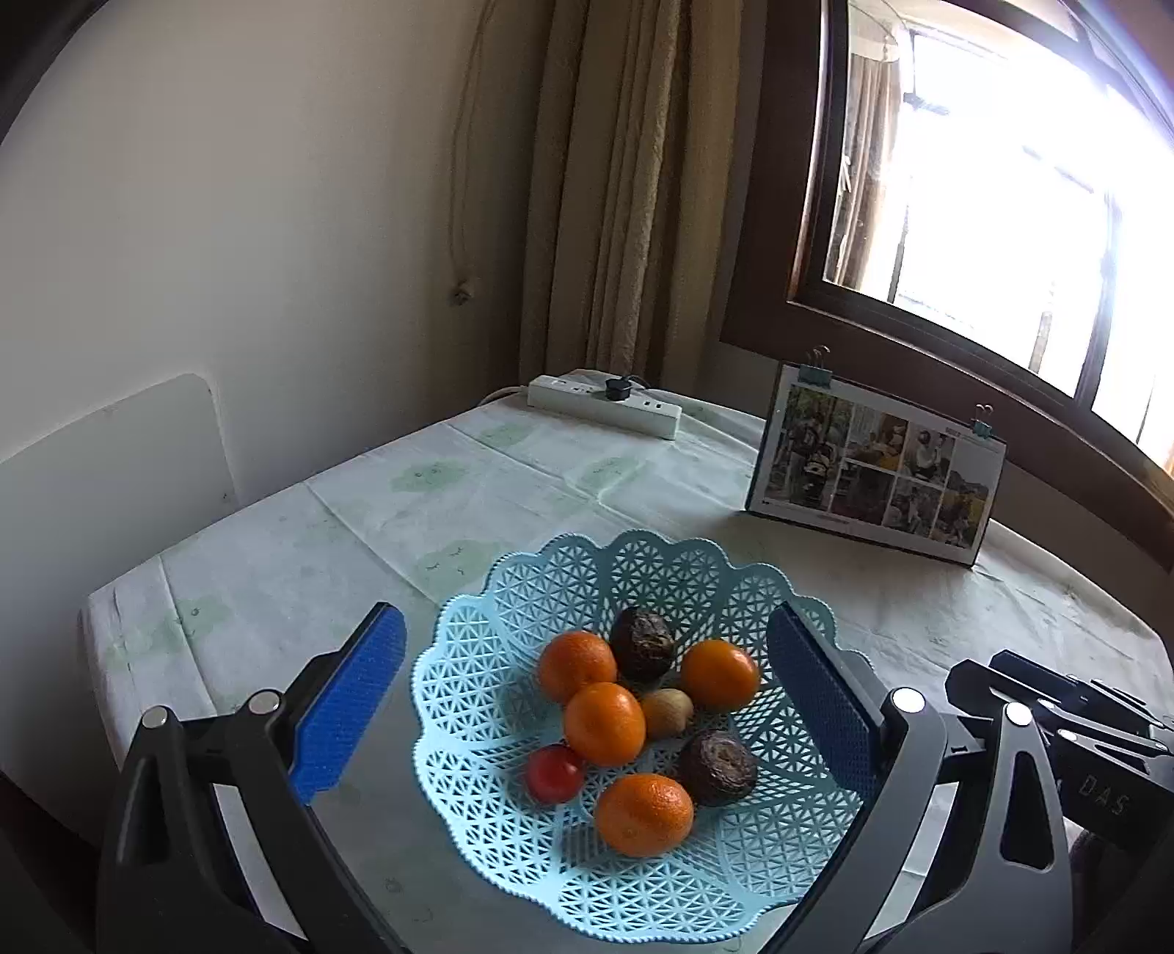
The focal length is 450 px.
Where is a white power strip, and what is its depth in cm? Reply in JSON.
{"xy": [646, 415], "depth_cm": 51.9}
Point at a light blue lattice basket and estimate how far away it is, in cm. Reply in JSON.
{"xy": [690, 581], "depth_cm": 26.2}
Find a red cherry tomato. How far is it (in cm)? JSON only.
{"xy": [552, 770], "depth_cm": 16.3}
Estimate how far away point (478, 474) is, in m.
0.402
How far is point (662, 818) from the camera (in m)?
0.138
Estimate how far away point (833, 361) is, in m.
0.730
